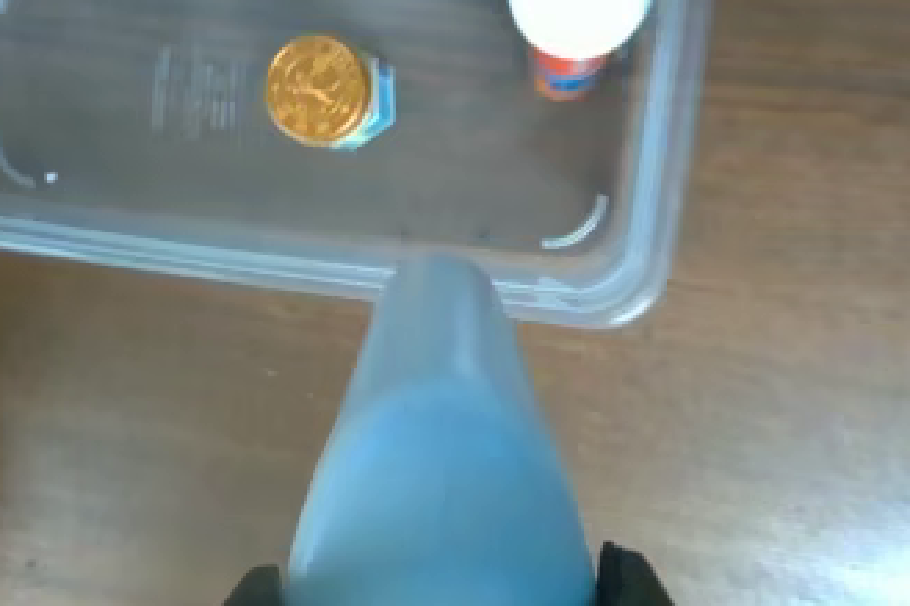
How wide do my fingers need to spread to hold the gold lid (centimetres)? Round it.
=> 4 cm
